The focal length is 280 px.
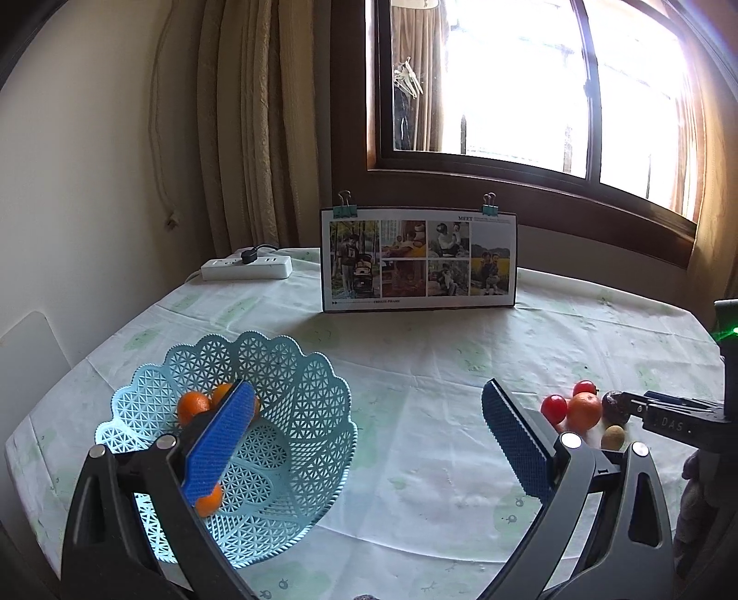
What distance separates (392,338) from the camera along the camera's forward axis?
347mm

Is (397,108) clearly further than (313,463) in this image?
Yes

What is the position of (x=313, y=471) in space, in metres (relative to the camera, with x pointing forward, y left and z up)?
(0.176, 0.038, -0.120)

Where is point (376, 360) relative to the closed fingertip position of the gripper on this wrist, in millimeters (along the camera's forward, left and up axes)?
(180, -11, -28)

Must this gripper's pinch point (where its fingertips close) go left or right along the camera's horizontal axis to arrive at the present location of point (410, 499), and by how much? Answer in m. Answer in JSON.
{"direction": "right", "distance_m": 0.033}

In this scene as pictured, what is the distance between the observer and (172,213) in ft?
2.183

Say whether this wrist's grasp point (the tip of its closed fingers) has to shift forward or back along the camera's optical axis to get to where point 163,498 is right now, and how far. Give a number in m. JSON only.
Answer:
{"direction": "back", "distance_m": 0.089}

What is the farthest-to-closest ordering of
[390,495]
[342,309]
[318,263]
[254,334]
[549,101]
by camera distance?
[549,101], [318,263], [342,309], [254,334], [390,495]

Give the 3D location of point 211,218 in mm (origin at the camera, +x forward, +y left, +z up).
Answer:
(754, 476, 261)

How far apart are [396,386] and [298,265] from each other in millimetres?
355

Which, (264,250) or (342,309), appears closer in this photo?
(342,309)

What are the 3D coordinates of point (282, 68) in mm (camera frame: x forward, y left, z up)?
(550, 227, 641)

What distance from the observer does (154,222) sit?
0.615 meters

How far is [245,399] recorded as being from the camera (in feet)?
0.325

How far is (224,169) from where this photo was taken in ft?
2.289

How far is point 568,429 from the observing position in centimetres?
20.2

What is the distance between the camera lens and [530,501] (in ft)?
0.492

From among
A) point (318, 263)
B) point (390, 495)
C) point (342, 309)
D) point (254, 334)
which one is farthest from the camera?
point (318, 263)

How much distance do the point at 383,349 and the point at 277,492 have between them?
0.199 metres

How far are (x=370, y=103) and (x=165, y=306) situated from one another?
2.458 feet

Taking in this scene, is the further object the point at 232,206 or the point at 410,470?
the point at 232,206

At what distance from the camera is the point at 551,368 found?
280mm

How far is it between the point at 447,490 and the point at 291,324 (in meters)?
0.280

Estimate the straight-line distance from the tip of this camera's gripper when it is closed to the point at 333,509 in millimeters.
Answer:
118

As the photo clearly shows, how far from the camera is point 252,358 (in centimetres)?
25.5

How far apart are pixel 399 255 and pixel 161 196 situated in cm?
71.6

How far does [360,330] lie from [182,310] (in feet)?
0.985
